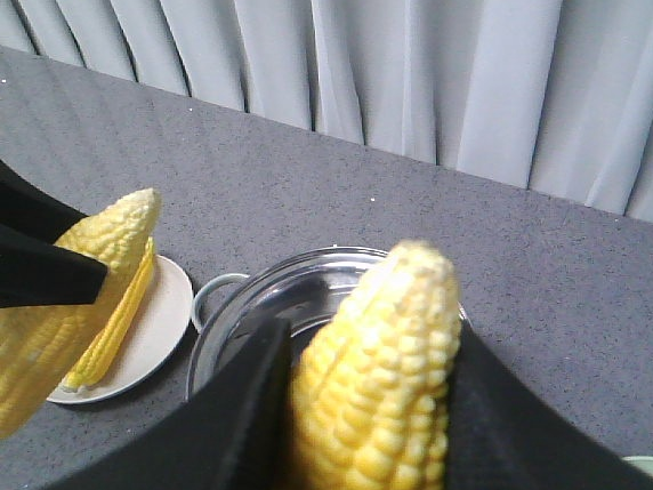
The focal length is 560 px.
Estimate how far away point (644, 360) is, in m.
0.58
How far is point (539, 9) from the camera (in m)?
0.58
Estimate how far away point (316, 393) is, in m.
0.09
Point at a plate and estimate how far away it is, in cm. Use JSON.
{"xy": [161, 321], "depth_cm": 64.5}
